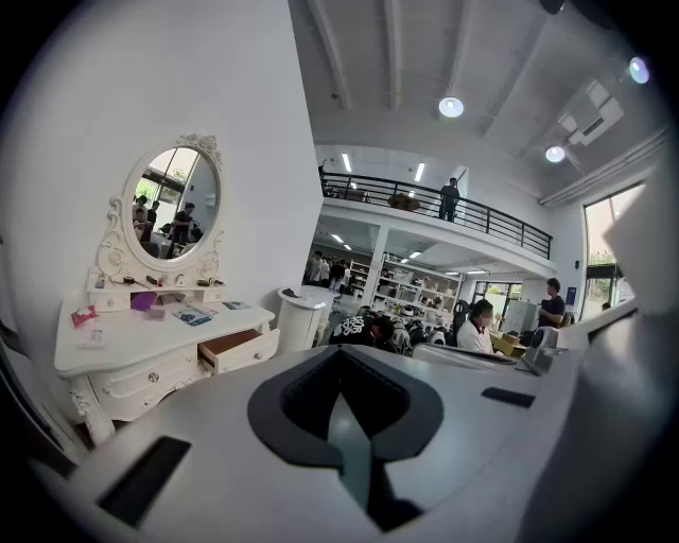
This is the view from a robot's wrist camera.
Give a pixel on the open drawer, and its distance along the optical axis in metres. Not visible? Then just say 'can't see it'.

(239, 347), 0.53 meters

What depth does the camera see the surface at (210, 248) at?

~0.77 meters

